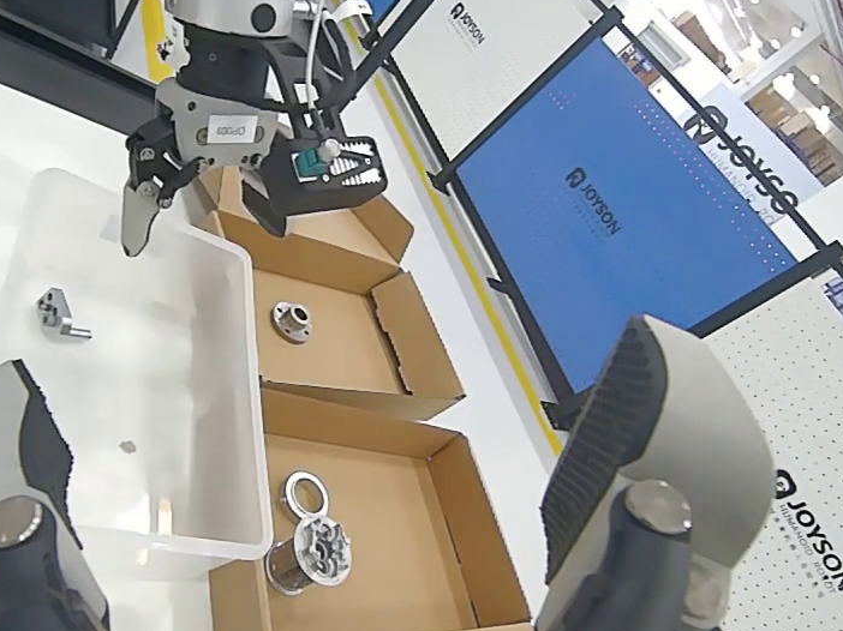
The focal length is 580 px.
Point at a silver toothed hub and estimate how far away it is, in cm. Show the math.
Position in the image: (315, 553)
Endpoints: (300, 522), (314, 583)
Span in the image = sqrt((314 - 300)**2 + (583 - 522)**2) = 63 px
True span ~ 4.8 cm
Depth = focal length * true span / span in the image = 580 * 4.8 / 63 = 44.2 cm
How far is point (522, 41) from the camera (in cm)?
379.9
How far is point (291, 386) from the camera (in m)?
0.55
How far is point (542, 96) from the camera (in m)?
3.55
